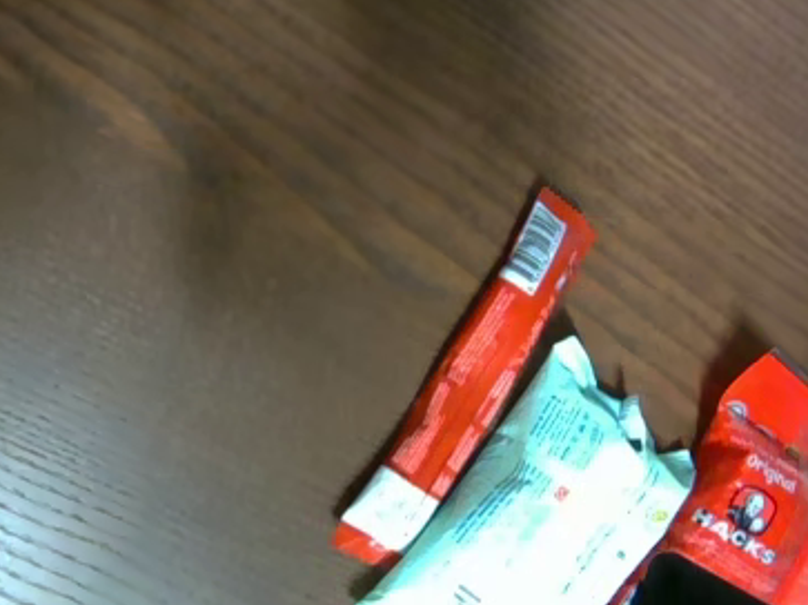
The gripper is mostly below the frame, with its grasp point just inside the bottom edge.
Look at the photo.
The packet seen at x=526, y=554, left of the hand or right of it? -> right
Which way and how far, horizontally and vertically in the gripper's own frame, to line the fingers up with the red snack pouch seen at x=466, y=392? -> The alignment correction needed for the red snack pouch seen at x=466, y=392 in gripper coordinates is 0.060 m to the right and 0.064 m down.
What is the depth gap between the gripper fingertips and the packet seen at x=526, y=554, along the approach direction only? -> Approximately 0.128 m.
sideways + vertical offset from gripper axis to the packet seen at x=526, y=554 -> To center the packet seen at x=526, y=554 on the tool axis, the gripper moves 0.080 m to the right and 0.112 m down.
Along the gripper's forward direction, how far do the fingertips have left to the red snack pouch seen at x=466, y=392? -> 0.161 m in the pointing direction.
